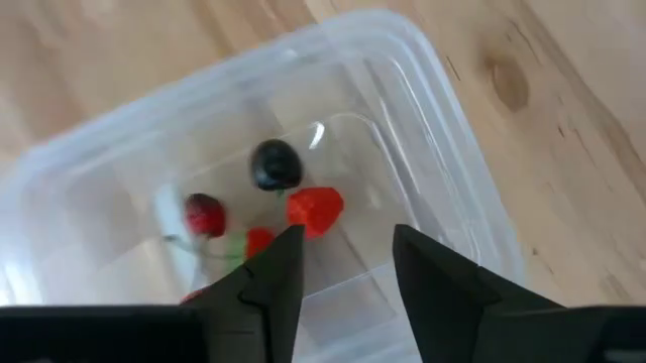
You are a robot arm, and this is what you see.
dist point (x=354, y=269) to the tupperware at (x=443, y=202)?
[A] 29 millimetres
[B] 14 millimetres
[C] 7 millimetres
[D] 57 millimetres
D

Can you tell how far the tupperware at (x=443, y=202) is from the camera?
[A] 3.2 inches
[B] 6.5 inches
B

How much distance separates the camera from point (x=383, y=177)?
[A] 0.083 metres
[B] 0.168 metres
B

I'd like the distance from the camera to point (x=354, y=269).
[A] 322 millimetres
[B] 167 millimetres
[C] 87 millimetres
B

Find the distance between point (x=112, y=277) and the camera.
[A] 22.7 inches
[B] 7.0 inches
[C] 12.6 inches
B

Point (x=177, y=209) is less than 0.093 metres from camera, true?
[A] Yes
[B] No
B

